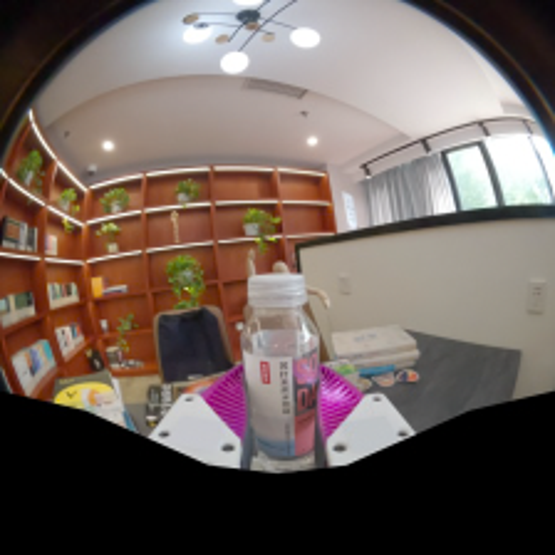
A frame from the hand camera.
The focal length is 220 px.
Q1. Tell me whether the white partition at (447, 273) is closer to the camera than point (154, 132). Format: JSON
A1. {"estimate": true}

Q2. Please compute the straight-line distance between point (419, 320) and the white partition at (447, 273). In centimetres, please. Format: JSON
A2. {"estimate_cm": 21.5}

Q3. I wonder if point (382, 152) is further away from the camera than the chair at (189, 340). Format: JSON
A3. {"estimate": true}

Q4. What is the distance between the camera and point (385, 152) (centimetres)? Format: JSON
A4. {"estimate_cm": 223.0}

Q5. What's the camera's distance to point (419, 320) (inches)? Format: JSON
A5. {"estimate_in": 26.6}

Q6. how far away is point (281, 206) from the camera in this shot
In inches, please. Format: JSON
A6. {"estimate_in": 100.1}

